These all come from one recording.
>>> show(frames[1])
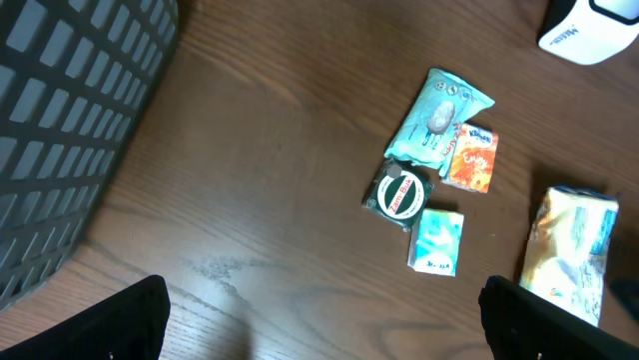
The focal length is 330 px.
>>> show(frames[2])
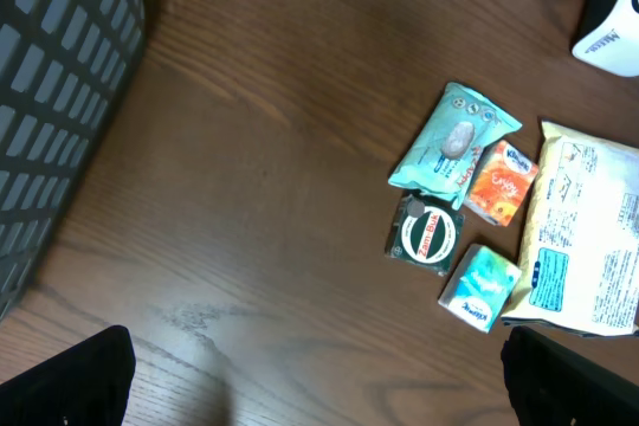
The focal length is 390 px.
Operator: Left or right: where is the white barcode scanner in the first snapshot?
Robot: right
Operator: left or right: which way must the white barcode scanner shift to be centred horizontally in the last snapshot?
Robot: left
